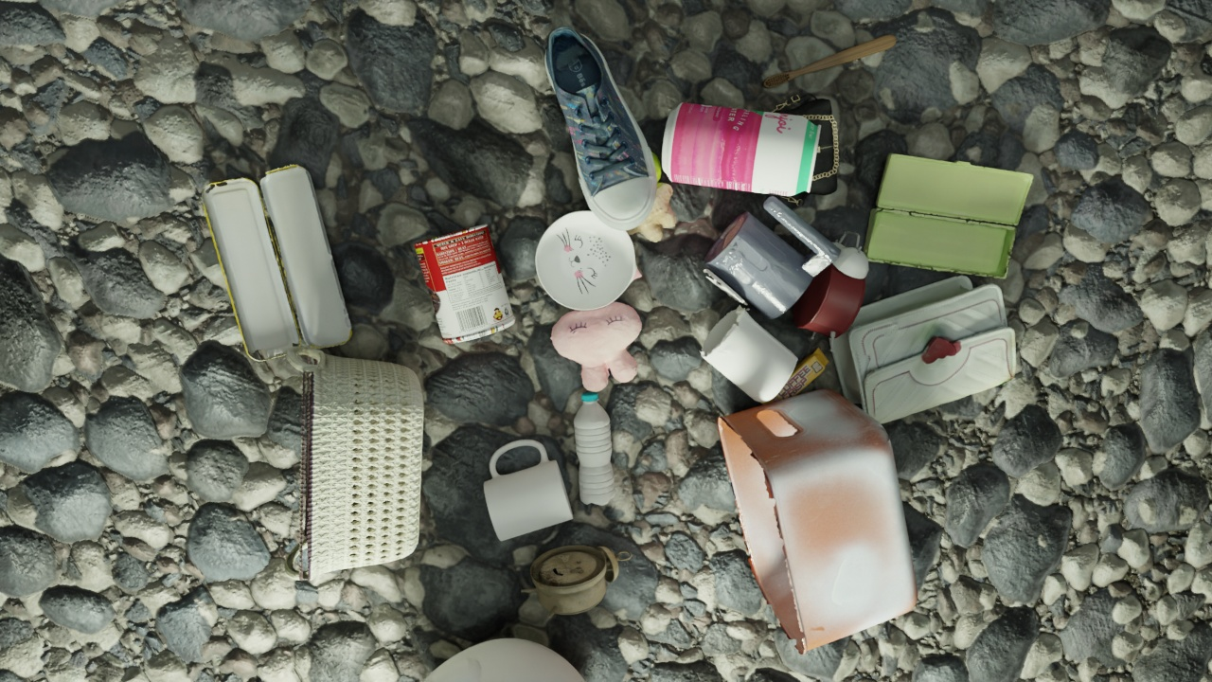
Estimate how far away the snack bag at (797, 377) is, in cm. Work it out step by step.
Edge pixels: (773, 399), (824, 353)
Physical size ≈ 8.6 cm
Size in the image = √((824 − 773)² + (399 − 353)²) = 69 px
Focal length ≈ 870 px
Depth = focal length × physical size / size in the image = 870 × 8.6 / 69 = 108.4 cm
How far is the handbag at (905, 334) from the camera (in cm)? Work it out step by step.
Edge pixels: (841, 387), (1014, 330)
Physical size ≈ 22.2 cm
Size in the image = √((1014 − 841)² + (387 − 330)²) = 182 px
Depth = focal length × physical size / size in the image = 870 × 22.2 / 182 = 106.1 cm
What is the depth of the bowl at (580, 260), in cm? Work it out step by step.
Edge pixels: (534, 260), (636, 260)
Physical size ≈ 11.8 cm
Size in the image = 636 − 534 = 102 px
Depth = focal length × physical size / size in the image = 870 × 11.8 / 102 = 100.6 cm
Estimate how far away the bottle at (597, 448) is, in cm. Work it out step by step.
Edge pixels: (590, 392), (598, 506)
Physical size ≈ 13.9 cm
Size in the image = √((598 − 590)² + (506 − 392)²) = 114 px
Depth = focal length × physical size / size in the image = 870 × 13.9 / 114 = 106.1 cm
